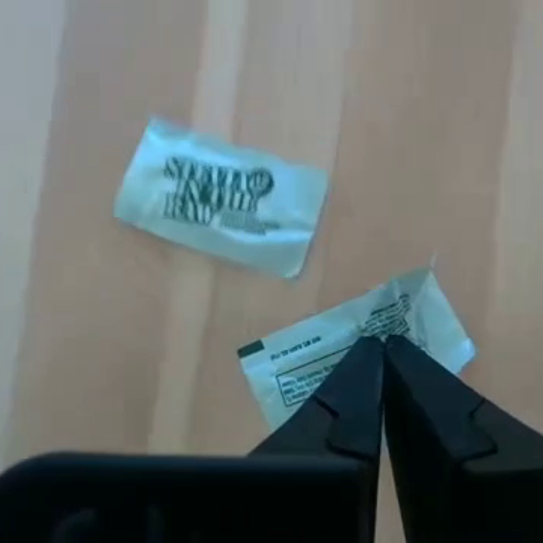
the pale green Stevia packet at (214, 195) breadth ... 3.3 centimetres
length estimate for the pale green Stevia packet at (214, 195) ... 6.1 centimetres
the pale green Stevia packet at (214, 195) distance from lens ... 14.7 centimetres
